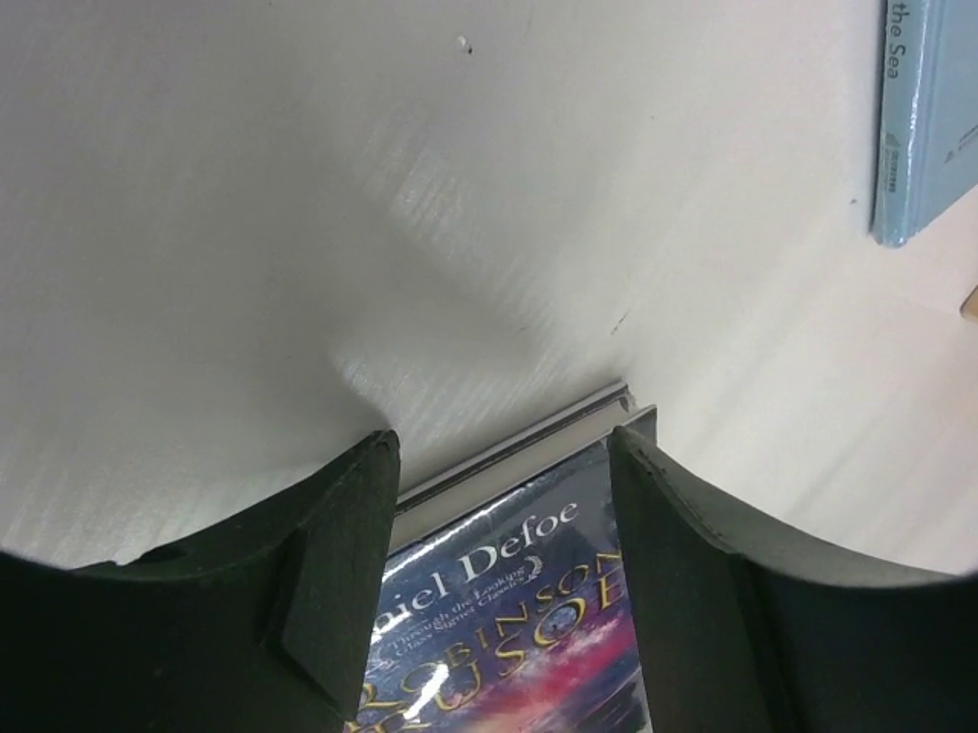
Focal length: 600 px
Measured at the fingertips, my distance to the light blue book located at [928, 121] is 165 millimeters.
